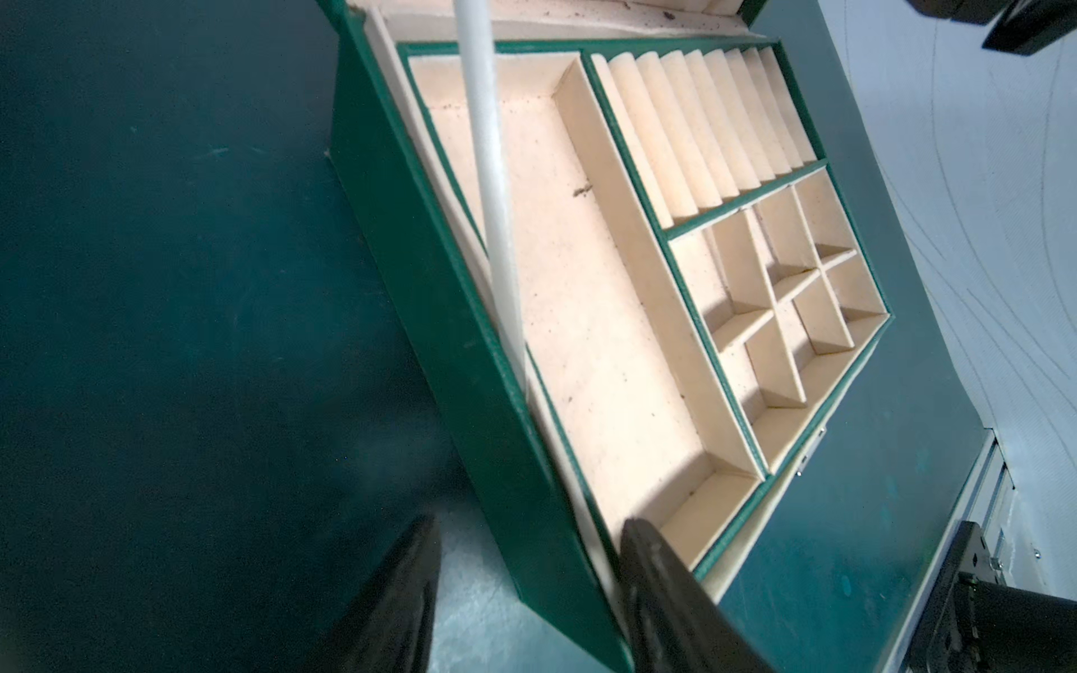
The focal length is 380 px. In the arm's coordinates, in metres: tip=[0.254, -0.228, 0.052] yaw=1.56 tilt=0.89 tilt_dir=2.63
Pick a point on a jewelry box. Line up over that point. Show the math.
Jewelry box: at (432, 290)
Going straight down, the gripper lands at: (533, 538)
Error right in the image ≈ -0.029 m
Error up in the image ≈ 0.058 m
Image right, in the arm's axes = (cos(yaw), sin(yaw)) = (cos(1.56), sin(1.56)) = (0.011, 1.000)
Image up, in the arm's axes = (-sin(yaw), cos(yaw)) = (-1.000, 0.011)
Move = error right · image right + error up · image up = -0.029 · (0.011, 1.000) + 0.058 · (-1.000, 0.011) = (-0.058, -0.028) m
Goal = tip + move = (0.254, -0.228) + (-0.058, -0.028) = (0.196, -0.256) m
Length of the move = √((-0.058)² + (-0.028)²) = 0.064 m
Lined up to begin with (within 0.02 m)? 0.064 ≥ 0.02, so no
